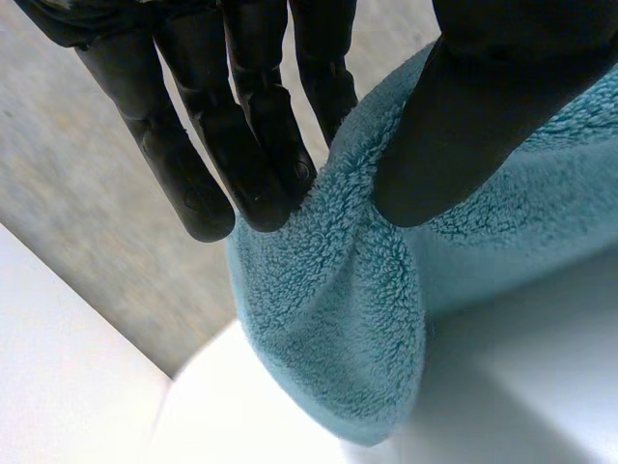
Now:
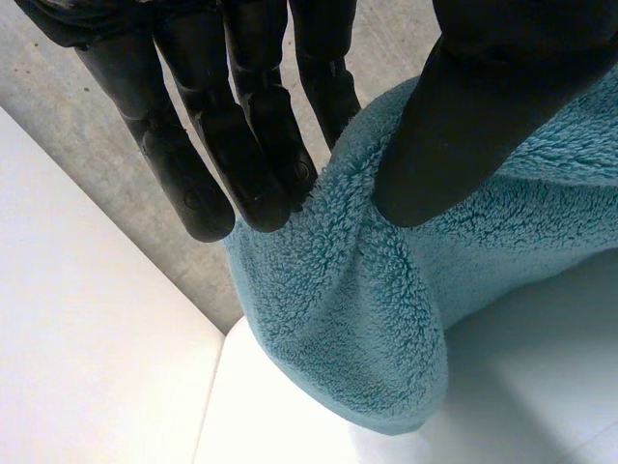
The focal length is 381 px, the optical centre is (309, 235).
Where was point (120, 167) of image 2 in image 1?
[49, 199]
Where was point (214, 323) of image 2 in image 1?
[159, 365]
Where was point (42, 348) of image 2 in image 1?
out of view
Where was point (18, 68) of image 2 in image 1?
out of view
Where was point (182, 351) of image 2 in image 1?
[115, 406]
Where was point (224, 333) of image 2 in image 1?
[170, 376]
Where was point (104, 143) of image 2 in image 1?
[30, 172]
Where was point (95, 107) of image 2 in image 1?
[18, 133]
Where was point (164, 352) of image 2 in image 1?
[91, 410]
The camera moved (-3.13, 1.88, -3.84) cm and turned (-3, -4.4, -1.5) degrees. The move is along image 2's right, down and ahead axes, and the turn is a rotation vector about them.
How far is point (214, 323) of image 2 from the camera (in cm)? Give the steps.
In image 1: (159, 365)
Lens distortion: small
With the camera's turn undone = (159, 365) rotated by (3, 4.4, 1.5) degrees = (191, 337)
Parallax in x = 191 - 214 = -23 px
Pixels from centre = 191 - 309 = -118 px
Depth = (focal length * move right - pixels from centre * move ahead) / parallax = (381 * (-3.13) - (-118) * (-3.84)) / (-23) = (-1192.53 - 453.12) / (-23) = -1645.65 / (-23) = 71.5 cm
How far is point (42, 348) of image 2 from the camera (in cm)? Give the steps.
In image 1: out of view, so can't triangulate
Depth: about 36.6 cm
